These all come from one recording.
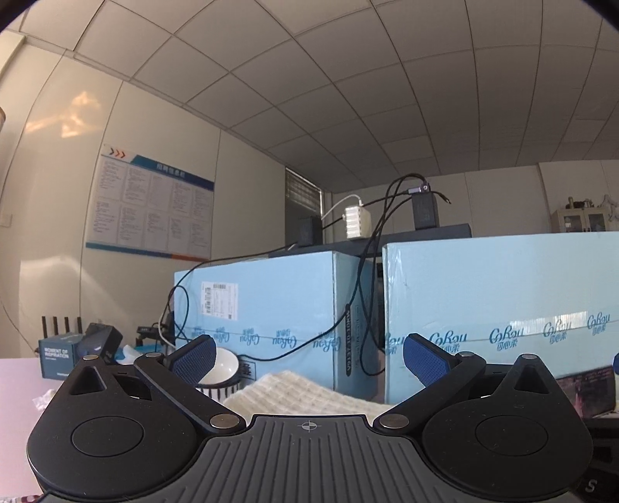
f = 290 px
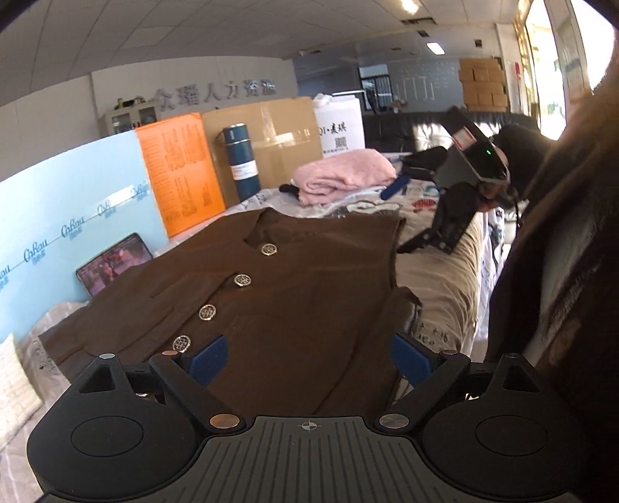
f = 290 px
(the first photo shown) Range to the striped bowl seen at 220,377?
1.6 ft
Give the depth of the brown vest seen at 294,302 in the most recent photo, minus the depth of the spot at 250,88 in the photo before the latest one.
-5.8 ft
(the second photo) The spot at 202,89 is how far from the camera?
12.7 ft
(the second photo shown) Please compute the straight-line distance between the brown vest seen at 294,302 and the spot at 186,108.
15.4 ft
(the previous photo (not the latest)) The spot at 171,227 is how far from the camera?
6.9 ft
